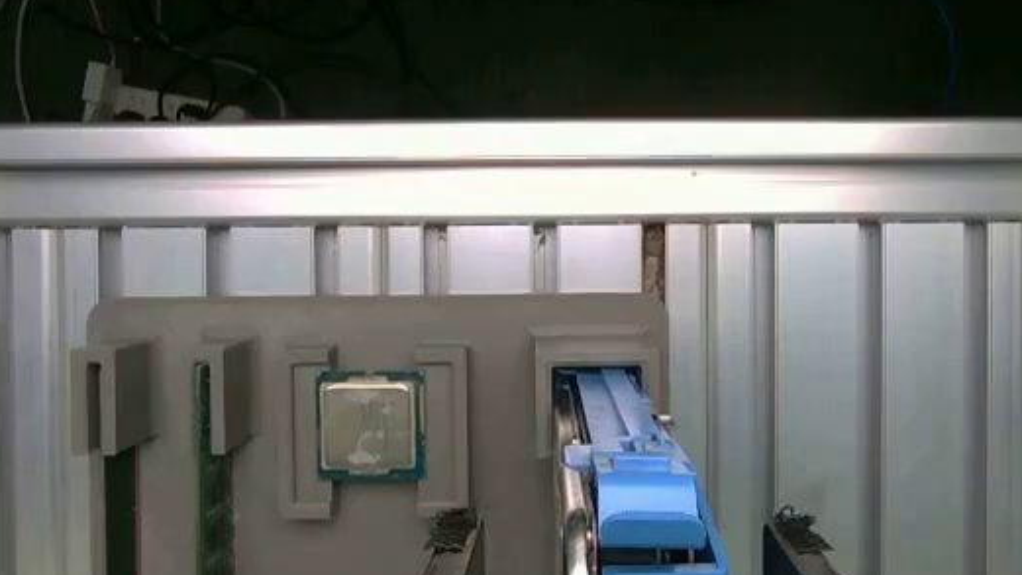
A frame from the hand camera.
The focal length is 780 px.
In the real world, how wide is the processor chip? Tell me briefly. Maybe 1.4 inches.
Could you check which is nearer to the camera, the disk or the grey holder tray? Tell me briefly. That would be the disk.
